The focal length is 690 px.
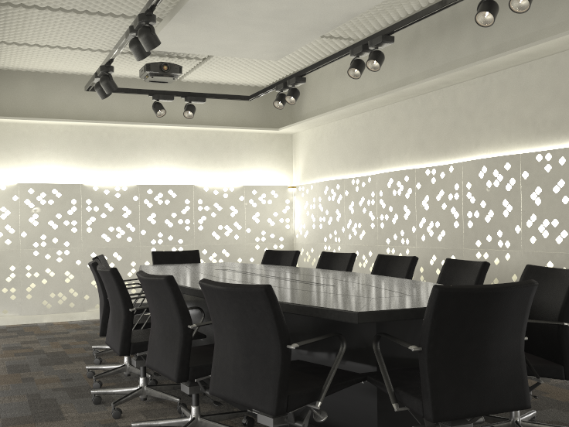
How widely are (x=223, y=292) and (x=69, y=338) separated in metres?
3.91

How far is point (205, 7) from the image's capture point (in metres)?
3.77

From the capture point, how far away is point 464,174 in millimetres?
5174

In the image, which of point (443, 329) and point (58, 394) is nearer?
point (443, 329)

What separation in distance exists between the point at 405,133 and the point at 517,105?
133 centimetres

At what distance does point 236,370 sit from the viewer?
96.7 inches

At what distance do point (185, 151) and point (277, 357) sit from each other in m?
5.45

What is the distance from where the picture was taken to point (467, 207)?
5.14 metres

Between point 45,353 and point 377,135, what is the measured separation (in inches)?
136

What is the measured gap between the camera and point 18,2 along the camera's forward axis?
4.65 meters

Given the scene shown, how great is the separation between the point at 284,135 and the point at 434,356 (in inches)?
235

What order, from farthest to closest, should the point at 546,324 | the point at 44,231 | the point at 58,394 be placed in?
the point at 44,231 → the point at 58,394 → the point at 546,324

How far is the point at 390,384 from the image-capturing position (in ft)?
7.85

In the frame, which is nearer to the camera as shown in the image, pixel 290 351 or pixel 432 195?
pixel 290 351

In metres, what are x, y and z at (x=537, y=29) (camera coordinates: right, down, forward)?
(1.67, -1.21, 4.61)

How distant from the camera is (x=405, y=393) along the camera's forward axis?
2341mm

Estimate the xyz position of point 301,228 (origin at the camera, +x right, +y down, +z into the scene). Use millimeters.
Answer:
(185, 170, 7691)

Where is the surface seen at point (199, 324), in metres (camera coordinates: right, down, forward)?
(-0.35, 0.46, 2.81)

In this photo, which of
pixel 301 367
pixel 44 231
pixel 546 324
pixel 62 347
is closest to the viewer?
pixel 301 367

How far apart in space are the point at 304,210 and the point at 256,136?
3.41 feet

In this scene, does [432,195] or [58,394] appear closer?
[58,394]

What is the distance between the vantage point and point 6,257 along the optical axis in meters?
6.59

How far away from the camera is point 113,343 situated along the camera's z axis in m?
3.54
